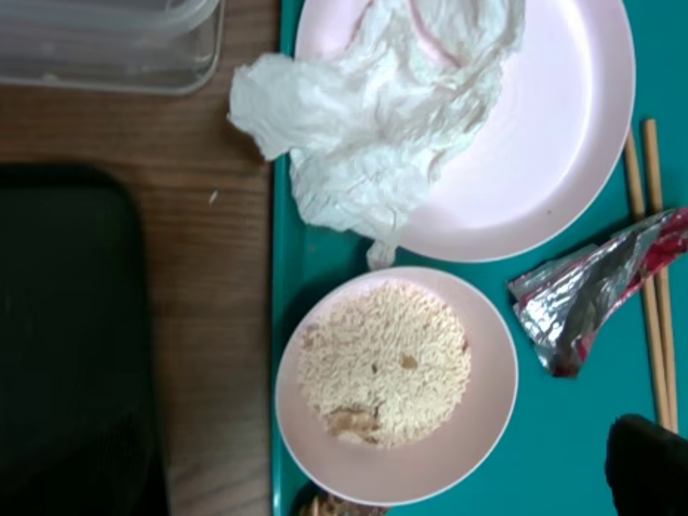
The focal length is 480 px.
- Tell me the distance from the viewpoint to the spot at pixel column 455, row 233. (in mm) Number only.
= 262
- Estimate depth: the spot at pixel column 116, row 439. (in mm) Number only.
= 87
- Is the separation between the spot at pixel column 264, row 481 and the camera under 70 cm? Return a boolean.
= true
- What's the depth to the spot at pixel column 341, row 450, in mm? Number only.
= 255
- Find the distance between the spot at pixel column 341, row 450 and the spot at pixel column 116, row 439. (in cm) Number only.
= 18.6
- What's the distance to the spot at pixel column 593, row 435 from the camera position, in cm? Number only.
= 30.6
